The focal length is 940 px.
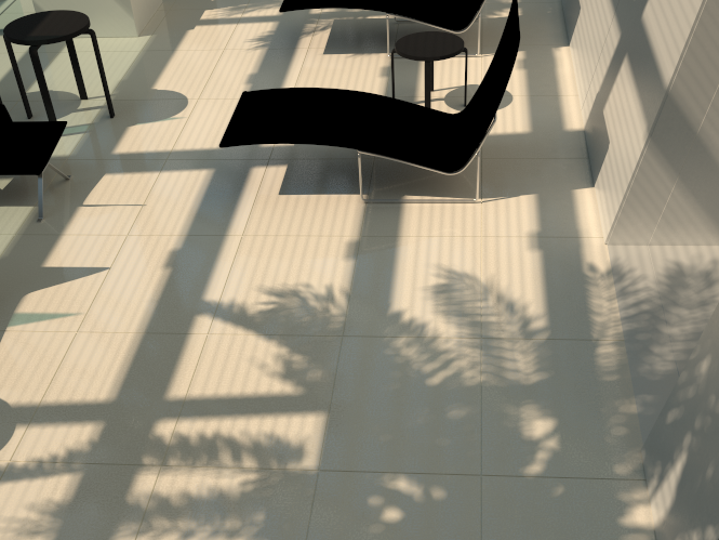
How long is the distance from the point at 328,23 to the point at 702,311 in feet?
18.5

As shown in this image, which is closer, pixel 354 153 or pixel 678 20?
pixel 678 20

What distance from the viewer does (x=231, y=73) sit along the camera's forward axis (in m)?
9.11

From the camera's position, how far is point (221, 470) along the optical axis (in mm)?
4728

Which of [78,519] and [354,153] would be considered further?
[354,153]

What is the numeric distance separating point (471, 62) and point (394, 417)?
487 cm

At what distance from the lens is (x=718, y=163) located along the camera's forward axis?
5.95 metres

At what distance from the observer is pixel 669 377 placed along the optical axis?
16.9 ft

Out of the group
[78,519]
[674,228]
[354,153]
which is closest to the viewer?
[78,519]

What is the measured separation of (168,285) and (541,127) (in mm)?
3375

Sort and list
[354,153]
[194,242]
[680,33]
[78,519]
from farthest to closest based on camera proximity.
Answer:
[354,153] > [194,242] > [680,33] > [78,519]

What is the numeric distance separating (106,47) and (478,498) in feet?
22.9

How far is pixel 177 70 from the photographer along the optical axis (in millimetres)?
9223

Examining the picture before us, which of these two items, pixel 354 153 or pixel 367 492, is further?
pixel 354 153

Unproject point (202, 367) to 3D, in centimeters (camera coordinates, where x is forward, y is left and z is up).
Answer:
(546, 91, -56)

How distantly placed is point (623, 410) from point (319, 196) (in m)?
3.00

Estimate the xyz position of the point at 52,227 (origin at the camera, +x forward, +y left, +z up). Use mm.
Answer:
(6905, 2192, 287)

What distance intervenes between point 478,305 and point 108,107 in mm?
4125

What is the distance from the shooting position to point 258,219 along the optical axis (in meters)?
6.85

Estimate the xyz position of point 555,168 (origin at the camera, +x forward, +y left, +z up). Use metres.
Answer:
(7.25, -1.45, 0.74)

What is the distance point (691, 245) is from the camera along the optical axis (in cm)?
626

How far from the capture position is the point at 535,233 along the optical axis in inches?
256

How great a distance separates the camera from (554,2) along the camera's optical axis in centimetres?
1020
